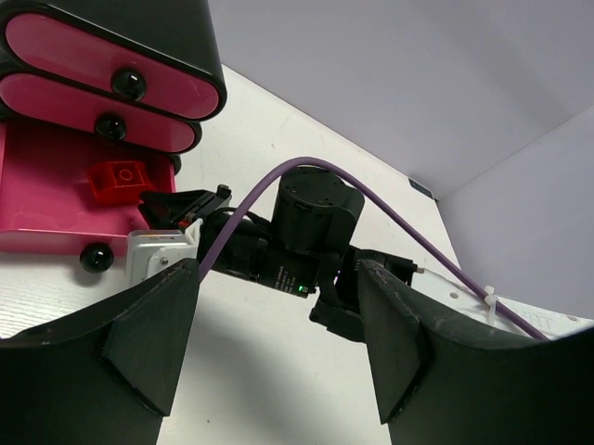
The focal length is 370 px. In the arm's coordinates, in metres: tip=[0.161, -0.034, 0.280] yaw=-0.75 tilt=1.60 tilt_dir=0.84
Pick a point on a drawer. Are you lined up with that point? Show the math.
Drawer: at (50, 45)
Going straight down, the gripper lands at: (86, 407)
Offset right in the image ≈ -0.147 m
Offset up in the image ≈ 0.212 m
Image right, in the arm's axes = (cos(yaw), sin(yaw)) = (cos(-0.75), sin(-0.75)) = (0.732, -0.682)
Image up, in the arm's axes = (-sin(yaw), cos(yaw)) = (0.682, 0.732)
Move = offset right * image right + offset up * image up = -0.147 * (0.732, -0.682) + 0.212 * (0.682, 0.732) = (0.037, 0.255) m
Goal = tip + move = (0.161, -0.034) + (0.037, 0.255) = (0.198, 0.221) m
Distance to move = sqrt(0.037^2 + 0.255^2) = 0.258 m
Lined up (within 0.02 m)? 0.258 >= 0.02, so no
